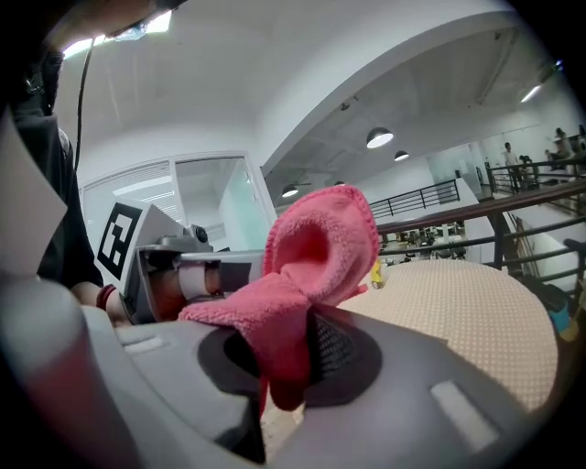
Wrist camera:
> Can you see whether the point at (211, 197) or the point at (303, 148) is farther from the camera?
Of the point at (211, 197) and the point at (303, 148), the one sitting further away is the point at (303, 148).
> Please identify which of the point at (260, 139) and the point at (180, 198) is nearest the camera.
Comparing the point at (260, 139) and the point at (180, 198), the smaller distance from the camera belongs to the point at (180, 198).
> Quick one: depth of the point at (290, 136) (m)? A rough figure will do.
Relative to the camera, the point at (290, 136) sits at a depth of 1.4 m.
